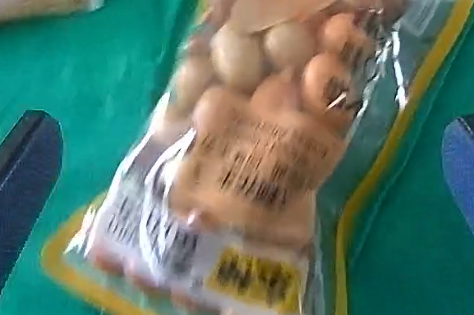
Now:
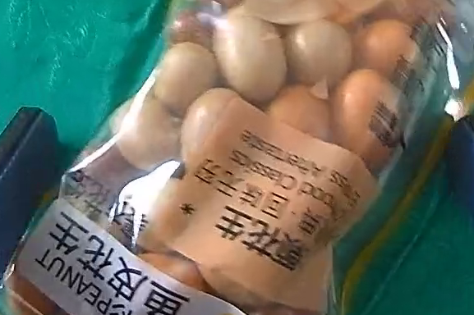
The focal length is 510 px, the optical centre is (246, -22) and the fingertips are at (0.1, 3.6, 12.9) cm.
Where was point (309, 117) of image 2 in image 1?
[278, 95]
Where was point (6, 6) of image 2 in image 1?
[62, 73]
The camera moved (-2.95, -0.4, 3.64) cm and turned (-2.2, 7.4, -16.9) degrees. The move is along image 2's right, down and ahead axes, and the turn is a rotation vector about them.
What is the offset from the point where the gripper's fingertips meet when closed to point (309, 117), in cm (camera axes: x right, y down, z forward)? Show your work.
Same point in image 1: (278, 95)
Lens distortion: small
Corrected for the turn = (278, 95) rotated by (2.2, -7.4, 16.9) degrees = (181, 70)
Disparity in x = 181 - 309 = -128 px
Pixels from centre = 181 - 246 = -65 px
Depth = (focal length × move right - pixels from centre × move ahead) / disparity = (510 × (-2.95) - (-65) × 3.64) / (-128) = (-1504.5 - (-236.6)) / (-128) = -1267.9 / (-128) = 9.9 cm
Right of the camera = (x - centre x) × depth / focal length = (309 - 246) × 9.9 / 510 = 1.2 cm
Down from the camera = (y - centre y) × depth / focal length = (117 - (-22)) × 9.9 / 510 = 2.7 cm
Offset = (right, down, depth) - fingertips = (1.2, 2.7, 9.9) - (0.1, 3.6, 12.9) = (1.1, -0.9, -3.0) cm
Between the fingers? maybe
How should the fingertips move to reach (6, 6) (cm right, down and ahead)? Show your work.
Same point in image 1: (62, 73)
Lens distortion: too large to triangulate
Depth ≈ 13.5 cm
Right of the camera ≈ -6.9 cm
Down from the camera ≈ 0.8 cm
Offset = (right, down, depth) - fingertips = (-6.9, 0.8, 13.5) - (0.1, 3.6, 12.9) = (-7.0, -2.8, 0.6) cm
Between the fingers? no
